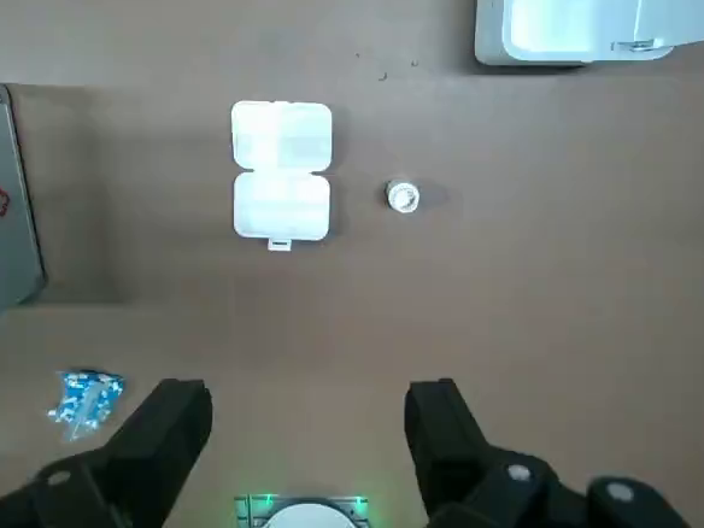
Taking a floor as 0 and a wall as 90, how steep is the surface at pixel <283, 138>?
8°
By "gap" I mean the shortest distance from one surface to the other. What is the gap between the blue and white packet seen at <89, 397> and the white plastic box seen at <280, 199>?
271 millimeters
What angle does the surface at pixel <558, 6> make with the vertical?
89°
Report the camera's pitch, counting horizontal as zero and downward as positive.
70°
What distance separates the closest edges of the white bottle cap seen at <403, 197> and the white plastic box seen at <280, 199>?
64 millimeters
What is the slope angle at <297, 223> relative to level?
13°
